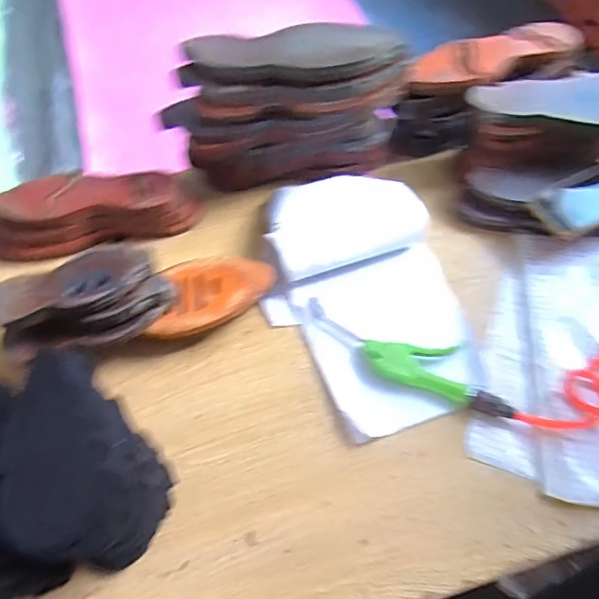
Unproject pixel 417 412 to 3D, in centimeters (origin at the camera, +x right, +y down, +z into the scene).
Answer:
(13.2, 12.6, 54.8)

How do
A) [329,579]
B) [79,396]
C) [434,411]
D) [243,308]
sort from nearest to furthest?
[79,396]
[329,579]
[434,411]
[243,308]

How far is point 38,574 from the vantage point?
42.1 cm

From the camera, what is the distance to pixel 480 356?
58.4cm

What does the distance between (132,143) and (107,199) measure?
4.556 ft

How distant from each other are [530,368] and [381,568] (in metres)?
0.28

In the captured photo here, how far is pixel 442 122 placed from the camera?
2.486ft

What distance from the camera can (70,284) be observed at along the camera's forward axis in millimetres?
548

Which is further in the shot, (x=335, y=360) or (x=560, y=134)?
(x=560, y=134)

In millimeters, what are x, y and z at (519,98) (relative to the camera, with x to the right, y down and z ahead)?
(300, -274, 670)

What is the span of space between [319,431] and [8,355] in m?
0.38

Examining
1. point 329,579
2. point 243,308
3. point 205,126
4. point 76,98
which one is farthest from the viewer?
point 76,98

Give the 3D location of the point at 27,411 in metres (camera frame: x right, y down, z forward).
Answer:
(-0.226, 0.093, 0.407)

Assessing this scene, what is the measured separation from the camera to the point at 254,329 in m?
0.64

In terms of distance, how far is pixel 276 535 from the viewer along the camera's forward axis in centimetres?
50.1

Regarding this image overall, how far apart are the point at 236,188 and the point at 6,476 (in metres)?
0.51

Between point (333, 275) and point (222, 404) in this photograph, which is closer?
point (222, 404)

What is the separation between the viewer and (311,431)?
555 mm

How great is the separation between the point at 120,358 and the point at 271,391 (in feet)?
0.63

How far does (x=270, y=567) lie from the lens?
1.592ft

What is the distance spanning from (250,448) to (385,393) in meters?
0.16

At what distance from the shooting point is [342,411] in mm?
557

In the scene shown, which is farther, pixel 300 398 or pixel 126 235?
pixel 126 235
